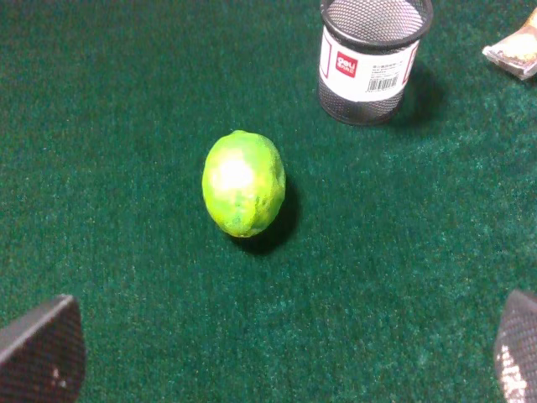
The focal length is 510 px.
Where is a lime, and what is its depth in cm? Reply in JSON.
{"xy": [243, 180], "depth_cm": 36.0}
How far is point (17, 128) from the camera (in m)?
0.468
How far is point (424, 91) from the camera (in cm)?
48.9
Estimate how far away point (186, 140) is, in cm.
45.6
